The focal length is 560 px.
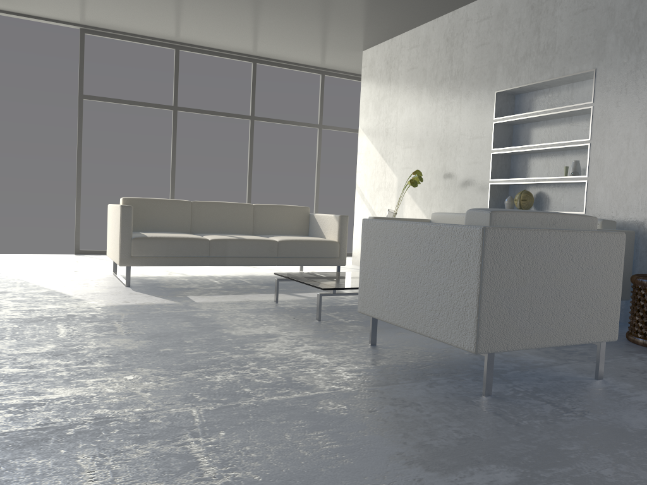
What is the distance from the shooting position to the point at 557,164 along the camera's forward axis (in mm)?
4322

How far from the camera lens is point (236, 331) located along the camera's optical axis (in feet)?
9.17

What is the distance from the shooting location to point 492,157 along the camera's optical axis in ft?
15.3

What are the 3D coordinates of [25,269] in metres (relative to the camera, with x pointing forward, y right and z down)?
(4.74, -2.52, 0.23)

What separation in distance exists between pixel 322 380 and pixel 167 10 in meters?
4.66

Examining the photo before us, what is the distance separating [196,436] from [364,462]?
1.50 feet

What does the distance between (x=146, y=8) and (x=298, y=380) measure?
4686mm

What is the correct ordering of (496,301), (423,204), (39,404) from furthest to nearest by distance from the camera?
1. (423,204)
2. (496,301)
3. (39,404)

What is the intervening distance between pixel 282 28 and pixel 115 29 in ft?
6.21

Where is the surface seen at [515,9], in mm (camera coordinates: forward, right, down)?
(4449, 1523, -1854)

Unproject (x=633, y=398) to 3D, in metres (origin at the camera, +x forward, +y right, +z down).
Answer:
(2.01, 1.11, 0.56)

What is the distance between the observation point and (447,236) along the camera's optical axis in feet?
6.72

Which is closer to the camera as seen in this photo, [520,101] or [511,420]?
[511,420]

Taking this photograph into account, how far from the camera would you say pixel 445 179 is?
5.17 meters

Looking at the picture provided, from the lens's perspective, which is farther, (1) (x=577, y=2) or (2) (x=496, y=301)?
(1) (x=577, y=2)

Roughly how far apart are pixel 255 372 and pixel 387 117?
4.44 m

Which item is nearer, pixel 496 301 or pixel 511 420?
pixel 511 420

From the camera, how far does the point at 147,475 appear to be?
1275mm

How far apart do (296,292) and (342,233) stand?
0.85 metres

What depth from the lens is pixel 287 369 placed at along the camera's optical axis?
218cm

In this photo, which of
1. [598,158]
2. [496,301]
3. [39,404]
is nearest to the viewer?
[39,404]

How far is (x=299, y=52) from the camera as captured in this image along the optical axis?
6721 millimetres

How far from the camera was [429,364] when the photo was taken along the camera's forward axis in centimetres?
235
